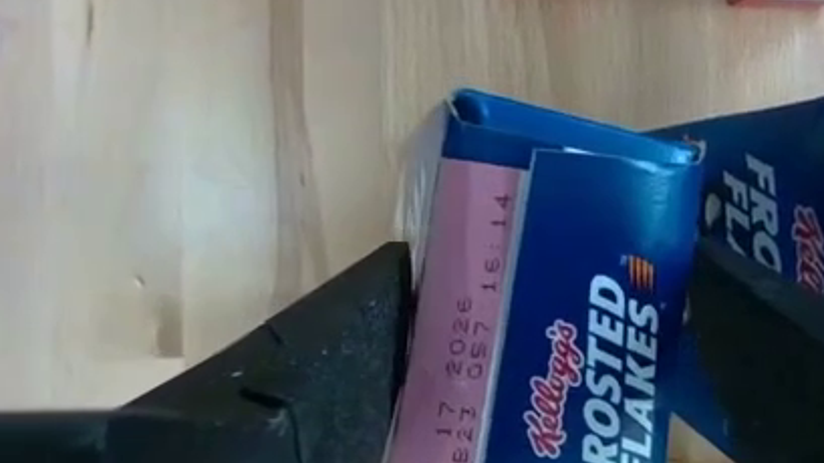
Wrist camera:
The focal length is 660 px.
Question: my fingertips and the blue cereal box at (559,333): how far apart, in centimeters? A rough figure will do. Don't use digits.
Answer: two centimetres

